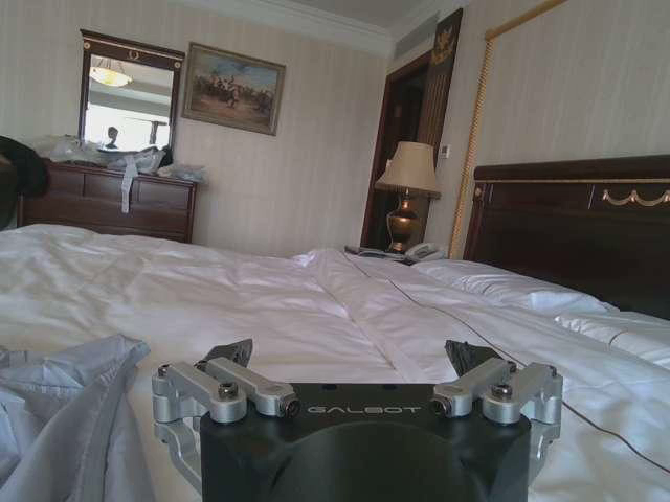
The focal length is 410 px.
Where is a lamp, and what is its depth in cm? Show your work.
Pixel: (408, 175)
Opposite edges: (400, 142), (413, 230)
Span in the image = sqrt((413 - 400)^2 + (230 - 142)^2) = 89 px
True span ≈ 57.5 cm
Depth = focal length * true span / span in the image = 410 * 57.5 / 89 = 264.9 cm
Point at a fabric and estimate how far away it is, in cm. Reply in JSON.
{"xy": [70, 449], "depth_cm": 38.2}
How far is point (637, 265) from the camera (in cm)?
139.4
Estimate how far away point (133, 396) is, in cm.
50.6
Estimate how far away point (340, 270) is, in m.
1.413
